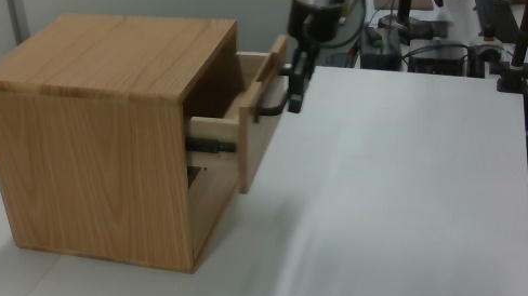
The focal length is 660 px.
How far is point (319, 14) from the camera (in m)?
0.95
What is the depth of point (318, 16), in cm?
95.0
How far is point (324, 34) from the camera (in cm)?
96.8
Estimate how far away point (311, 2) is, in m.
0.94
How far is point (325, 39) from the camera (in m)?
0.97
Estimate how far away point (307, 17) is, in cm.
95.6
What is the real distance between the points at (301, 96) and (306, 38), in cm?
11.0
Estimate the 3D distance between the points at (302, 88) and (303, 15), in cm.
10.9
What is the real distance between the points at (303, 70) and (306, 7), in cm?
9.2
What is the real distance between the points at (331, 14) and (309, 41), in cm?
4.7
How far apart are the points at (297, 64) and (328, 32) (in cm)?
6.2
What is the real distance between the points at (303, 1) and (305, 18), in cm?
2.4
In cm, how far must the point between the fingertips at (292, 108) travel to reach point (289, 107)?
1.5
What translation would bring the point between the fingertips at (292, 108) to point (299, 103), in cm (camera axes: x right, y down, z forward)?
0.8, -0.5, -1.6
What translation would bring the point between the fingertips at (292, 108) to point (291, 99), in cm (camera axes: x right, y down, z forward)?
-0.6, -0.9, -2.3
